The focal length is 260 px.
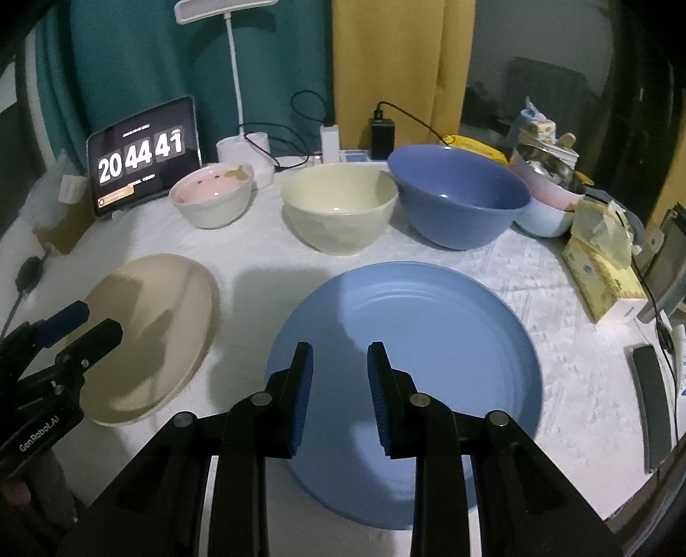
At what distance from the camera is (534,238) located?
0.976 feet

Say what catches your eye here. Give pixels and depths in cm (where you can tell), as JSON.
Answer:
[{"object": "cream bowl", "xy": [340, 208]}, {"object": "round light-blue plate", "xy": [450, 350], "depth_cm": 19.0}, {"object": "yellow tissue pack", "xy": [600, 266]}, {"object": "pale pink-and-blue bowl", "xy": [541, 209], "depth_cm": 24.8}, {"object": "dark remote-like bar", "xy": [649, 397]}, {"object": "large deep-blue bowl", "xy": [460, 194], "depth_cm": 31.7}]

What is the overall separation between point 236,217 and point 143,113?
0.33 meters

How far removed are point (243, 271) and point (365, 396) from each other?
17.8 cm

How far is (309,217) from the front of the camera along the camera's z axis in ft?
0.74

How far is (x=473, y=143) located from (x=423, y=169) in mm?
172

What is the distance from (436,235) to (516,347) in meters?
0.14

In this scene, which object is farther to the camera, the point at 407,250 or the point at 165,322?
the point at 407,250

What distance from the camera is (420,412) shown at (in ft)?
0.23

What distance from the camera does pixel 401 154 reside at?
28.2cm

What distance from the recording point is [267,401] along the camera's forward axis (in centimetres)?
7.4

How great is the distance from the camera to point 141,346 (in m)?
0.19

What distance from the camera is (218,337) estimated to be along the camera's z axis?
21.2 cm

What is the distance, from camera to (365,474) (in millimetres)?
134

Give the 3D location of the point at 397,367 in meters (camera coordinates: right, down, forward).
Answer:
(0.043, 0.065, 0.184)

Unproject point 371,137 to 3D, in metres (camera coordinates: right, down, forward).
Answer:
(0.049, -0.223, 0.371)

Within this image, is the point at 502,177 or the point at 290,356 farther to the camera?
the point at 502,177

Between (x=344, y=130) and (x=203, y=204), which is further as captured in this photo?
(x=344, y=130)
